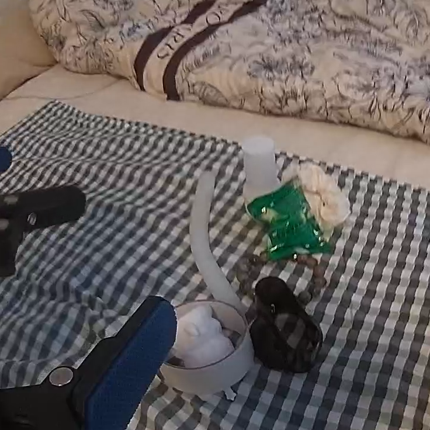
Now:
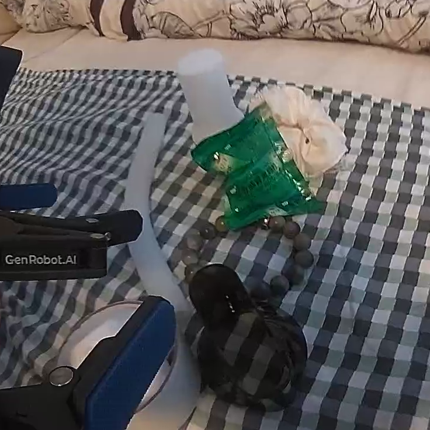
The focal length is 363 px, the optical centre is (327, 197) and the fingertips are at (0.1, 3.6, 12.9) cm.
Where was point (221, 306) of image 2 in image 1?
[266, 307]
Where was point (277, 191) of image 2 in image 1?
[303, 237]
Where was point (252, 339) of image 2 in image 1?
[286, 330]
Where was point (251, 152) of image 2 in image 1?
[288, 209]
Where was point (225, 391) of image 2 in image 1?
[268, 361]
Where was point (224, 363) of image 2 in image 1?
[269, 343]
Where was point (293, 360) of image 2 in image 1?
[313, 343]
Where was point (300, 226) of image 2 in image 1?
[317, 261]
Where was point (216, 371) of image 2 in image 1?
[263, 347]
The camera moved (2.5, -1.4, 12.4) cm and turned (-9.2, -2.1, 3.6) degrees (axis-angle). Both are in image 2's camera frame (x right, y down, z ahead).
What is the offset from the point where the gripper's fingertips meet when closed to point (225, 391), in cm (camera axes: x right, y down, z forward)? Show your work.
Match in image 1: (268, 361)
Lens distortion: too large to triangulate
Depth by eye: about 16.3 cm
Right of the camera: about -5.3 cm
Down from the camera: about 10.1 cm
Offset = (right, down, depth) - fingertips = (-5.3, 10.1, 16.3) - (0.1, 3.6, 12.9) = (-5.4, 6.5, 3.4) cm
Would closing now pinch that exact spot? no
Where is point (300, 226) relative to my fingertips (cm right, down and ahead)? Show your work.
Match in image 1: (317, 261)
Lens distortion: small
Without the rotation = (317, 261) rotated by (9.2, 2.1, -3.6) degrees = (333, 202)
Parallax in x = 333 - 300 = 33 px
Pixels from centre = 333 - 327 = 6 px
Depth = (focal length * move right - pixels from centre * move ahead) / parallax = (363 * 2.5 - 6 * 12.4) / 33 = (907.5 - 74.4) / 33 = 833.1 / 33 = 25.2 cm
Right of the camera = (x - centre x) * depth / focal length = (300 - 327) * 25.2 / 363 = -1.9 cm
Down from the camera = (y - centre y) * depth / focal length = (226 - 197) * 25.2 / 363 = 2.0 cm
Offset = (right, down, depth) - fingertips = (-1.9, 2.0, 25.2) - (0.1, 3.6, 12.9) = (-2.0, -1.6, 12.3) cm
Would closing now pinch that exact spot? no
